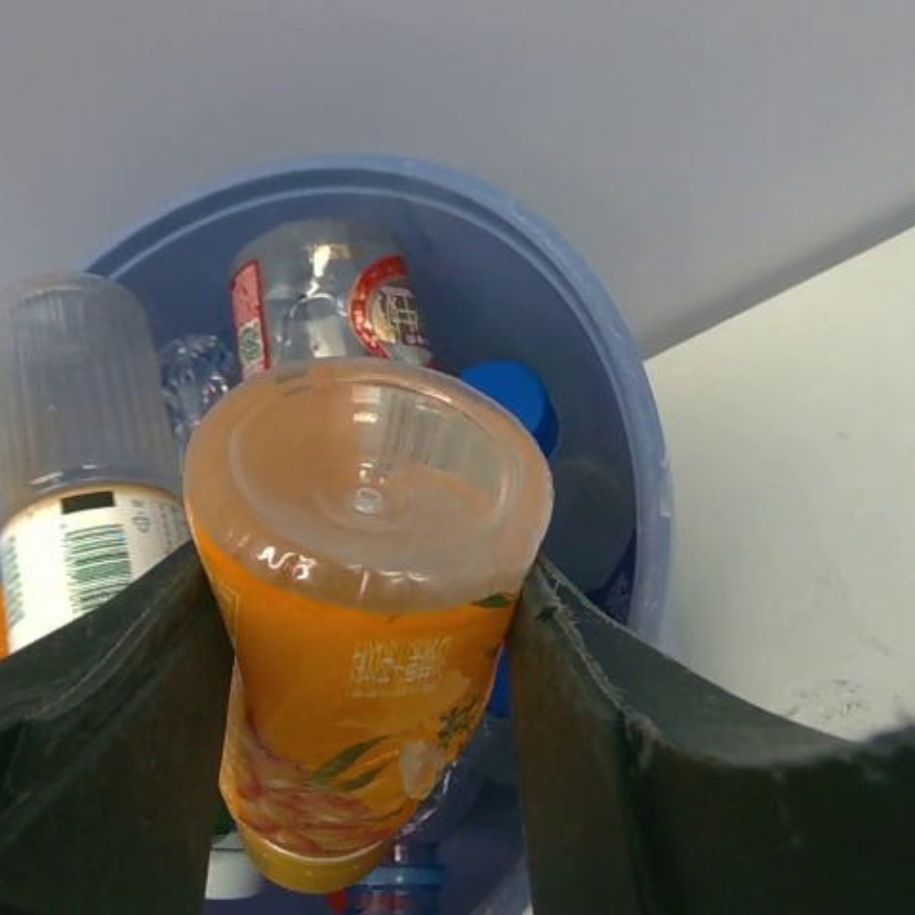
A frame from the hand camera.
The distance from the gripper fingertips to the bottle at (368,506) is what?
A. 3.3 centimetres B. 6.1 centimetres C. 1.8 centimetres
A
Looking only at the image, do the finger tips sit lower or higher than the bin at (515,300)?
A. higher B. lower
B
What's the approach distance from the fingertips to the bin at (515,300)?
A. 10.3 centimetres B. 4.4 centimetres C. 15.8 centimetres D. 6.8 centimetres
A
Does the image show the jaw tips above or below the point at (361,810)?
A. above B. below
A
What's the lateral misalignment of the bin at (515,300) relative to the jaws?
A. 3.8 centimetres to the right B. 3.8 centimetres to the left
A
